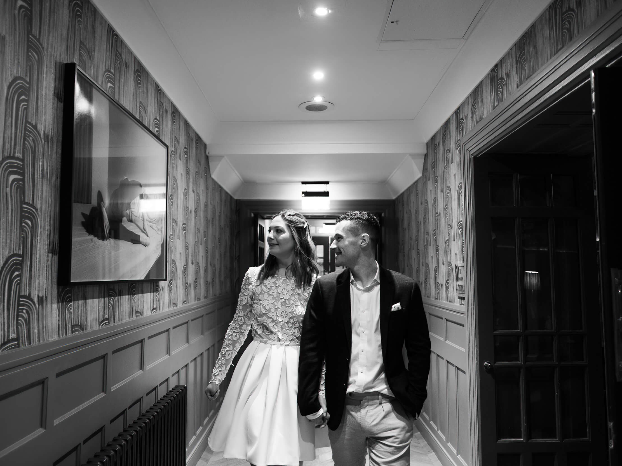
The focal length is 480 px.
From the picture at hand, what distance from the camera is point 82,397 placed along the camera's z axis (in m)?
1.71

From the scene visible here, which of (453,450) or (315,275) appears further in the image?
(453,450)

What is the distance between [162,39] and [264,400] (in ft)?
6.08

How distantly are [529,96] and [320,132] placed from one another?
2.08 m

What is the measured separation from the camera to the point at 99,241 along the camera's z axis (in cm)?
182

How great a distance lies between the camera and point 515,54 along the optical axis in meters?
2.27

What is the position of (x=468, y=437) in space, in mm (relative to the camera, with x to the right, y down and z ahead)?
(977, 1266, 2972)

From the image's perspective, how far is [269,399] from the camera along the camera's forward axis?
218 cm

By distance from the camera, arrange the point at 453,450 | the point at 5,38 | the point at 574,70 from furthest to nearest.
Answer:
1. the point at 453,450
2. the point at 574,70
3. the point at 5,38

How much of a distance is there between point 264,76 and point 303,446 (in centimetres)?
213

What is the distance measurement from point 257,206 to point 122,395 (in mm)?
3869

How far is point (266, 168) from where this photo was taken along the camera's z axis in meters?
4.75

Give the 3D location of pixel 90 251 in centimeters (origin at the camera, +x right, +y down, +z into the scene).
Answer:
(-82, 7, 174)

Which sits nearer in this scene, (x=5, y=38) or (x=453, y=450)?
(x=5, y=38)

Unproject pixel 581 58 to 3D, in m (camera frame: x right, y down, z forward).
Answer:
(0.95, -0.61, 1.69)

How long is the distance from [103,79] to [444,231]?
247 cm

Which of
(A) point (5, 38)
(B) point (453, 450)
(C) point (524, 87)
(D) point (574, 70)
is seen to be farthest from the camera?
(B) point (453, 450)

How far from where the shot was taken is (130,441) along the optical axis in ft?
6.09

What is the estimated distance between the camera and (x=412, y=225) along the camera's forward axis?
15.5 ft

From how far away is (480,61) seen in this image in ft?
8.49

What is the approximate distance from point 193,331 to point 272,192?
8.87ft

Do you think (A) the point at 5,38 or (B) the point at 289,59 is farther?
(B) the point at 289,59

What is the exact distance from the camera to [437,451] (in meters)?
3.70
